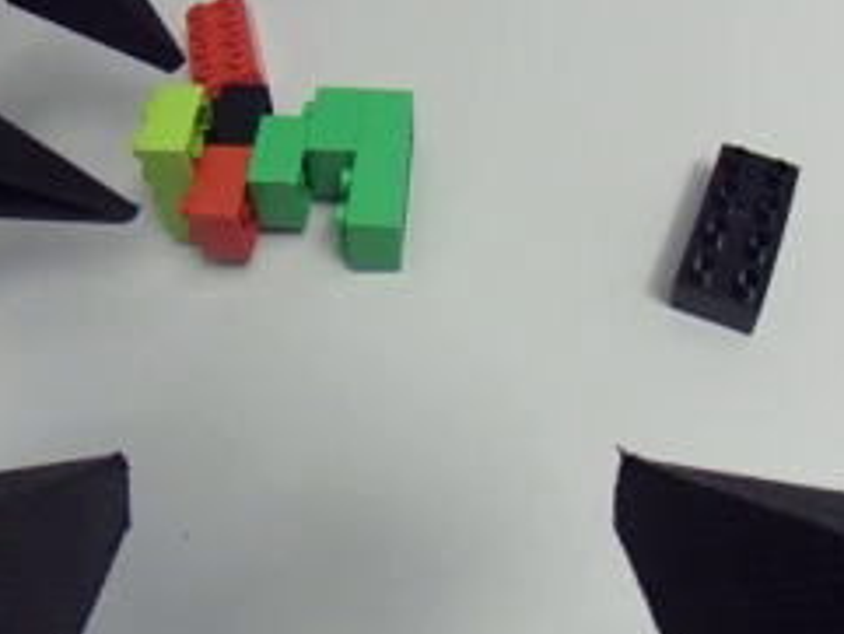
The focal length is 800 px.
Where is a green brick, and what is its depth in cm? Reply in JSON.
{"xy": [278, 159], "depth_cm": 28.7}
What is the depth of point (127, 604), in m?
0.255
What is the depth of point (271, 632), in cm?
24.0
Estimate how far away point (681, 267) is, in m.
0.254
